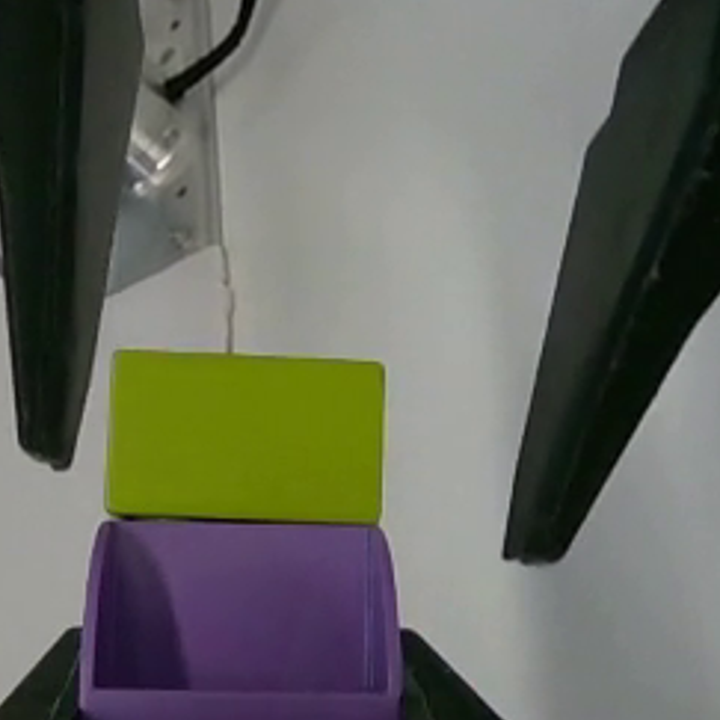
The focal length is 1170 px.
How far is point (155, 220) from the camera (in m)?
0.596
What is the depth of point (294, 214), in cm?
55.3
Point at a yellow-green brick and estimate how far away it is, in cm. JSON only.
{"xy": [244, 434], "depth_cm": 13.4}
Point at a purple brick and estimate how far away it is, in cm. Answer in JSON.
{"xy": [241, 691], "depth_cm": 12.6}
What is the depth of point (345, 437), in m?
0.135
